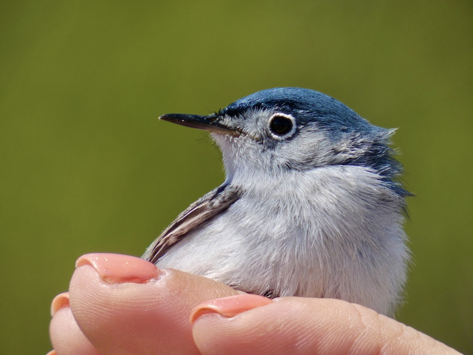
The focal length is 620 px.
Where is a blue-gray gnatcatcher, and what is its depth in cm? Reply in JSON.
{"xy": [296, 203], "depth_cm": 8.0}
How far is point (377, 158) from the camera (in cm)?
8.9
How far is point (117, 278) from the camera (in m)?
0.075
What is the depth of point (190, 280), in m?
0.076
